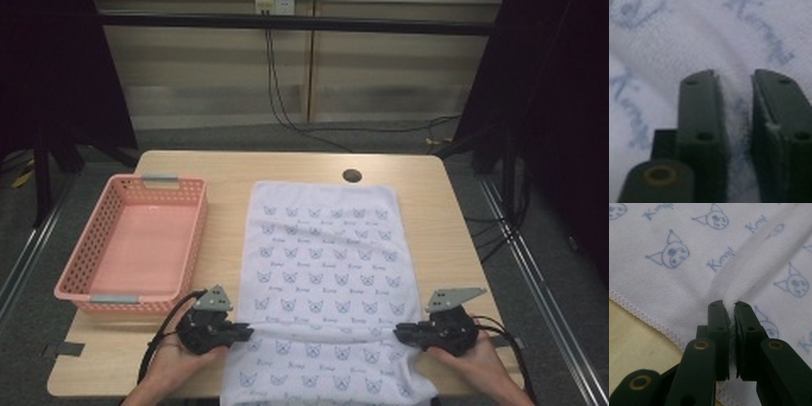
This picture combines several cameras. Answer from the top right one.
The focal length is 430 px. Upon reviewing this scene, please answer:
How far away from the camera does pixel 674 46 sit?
125mm

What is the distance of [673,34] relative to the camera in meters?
0.127

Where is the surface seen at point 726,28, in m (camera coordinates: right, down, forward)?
(0.005, -0.022, 0.130)

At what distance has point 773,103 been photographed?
0.088 meters

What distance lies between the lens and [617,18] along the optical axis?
13.9 centimetres

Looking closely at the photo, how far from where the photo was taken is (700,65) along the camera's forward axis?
0.119m

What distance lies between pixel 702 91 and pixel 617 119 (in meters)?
0.034

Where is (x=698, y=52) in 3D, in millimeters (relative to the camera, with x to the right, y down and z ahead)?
(-4, -14, 122)

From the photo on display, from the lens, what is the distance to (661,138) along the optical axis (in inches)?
3.49

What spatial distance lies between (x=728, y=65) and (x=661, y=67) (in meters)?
0.020

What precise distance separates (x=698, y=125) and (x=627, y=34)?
0.208 ft

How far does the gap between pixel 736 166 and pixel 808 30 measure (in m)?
0.047

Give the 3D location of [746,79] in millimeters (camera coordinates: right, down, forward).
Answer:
(9, -6, 115)

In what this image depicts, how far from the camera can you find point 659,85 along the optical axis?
0.401 feet

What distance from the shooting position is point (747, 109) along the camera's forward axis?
0.355 ft

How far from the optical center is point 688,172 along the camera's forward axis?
0.069 meters

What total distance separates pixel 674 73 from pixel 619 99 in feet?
0.059
